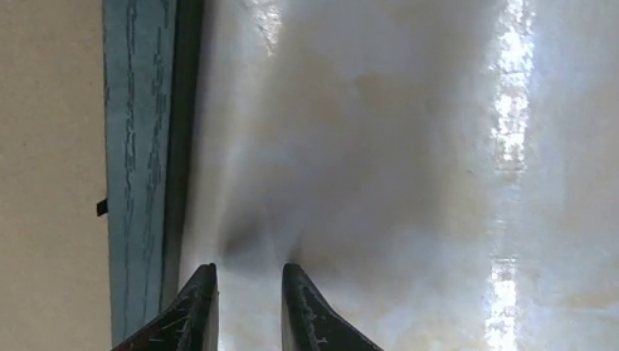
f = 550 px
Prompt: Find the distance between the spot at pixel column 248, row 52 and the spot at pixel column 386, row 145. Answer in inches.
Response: 1.4

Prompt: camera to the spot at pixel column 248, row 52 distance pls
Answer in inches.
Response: 4.5

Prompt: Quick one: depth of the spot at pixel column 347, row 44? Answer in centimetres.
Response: 10.9

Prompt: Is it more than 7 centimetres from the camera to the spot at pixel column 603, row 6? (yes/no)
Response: Yes

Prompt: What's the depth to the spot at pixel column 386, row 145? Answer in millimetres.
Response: 120

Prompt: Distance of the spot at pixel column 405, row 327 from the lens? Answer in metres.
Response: 0.151

